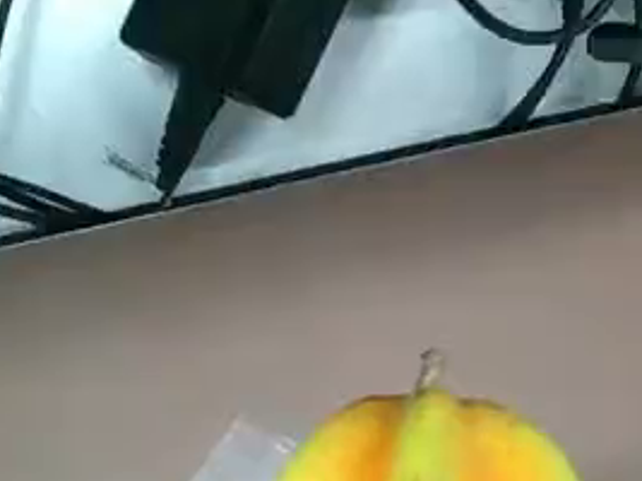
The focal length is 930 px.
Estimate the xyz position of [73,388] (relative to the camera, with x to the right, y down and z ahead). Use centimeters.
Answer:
(-10.4, 6.4, 41.2)

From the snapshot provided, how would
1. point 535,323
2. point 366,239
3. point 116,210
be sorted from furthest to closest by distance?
1. point 116,210
2. point 366,239
3. point 535,323

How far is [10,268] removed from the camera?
43.5cm

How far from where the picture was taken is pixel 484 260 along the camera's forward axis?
396 millimetres

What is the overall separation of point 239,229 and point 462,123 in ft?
0.357

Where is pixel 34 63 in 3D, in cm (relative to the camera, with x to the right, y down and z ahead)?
(-12.8, -7.9, 46.7)

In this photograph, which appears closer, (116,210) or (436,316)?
(436,316)

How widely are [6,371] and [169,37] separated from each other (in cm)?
15.8

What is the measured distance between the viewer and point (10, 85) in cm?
46.6

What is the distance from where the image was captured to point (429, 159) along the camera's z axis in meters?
0.415

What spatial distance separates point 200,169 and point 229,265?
0.048m

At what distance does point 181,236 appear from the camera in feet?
1.395

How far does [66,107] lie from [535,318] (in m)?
0.234

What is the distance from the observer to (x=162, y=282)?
1.377 feet

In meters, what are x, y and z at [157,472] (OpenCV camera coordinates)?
(-0.067, 0.097, 0.393)

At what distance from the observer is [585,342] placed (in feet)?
1.235

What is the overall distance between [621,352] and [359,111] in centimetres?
15.8

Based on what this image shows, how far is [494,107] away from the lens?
1.375 feet

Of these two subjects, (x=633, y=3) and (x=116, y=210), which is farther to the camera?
(x=116, y=210)

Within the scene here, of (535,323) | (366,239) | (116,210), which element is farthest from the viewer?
(116,210)

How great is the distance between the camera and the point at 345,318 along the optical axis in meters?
0.399

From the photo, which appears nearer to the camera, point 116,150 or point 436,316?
point 436,316

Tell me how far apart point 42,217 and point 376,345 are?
6.38 inches
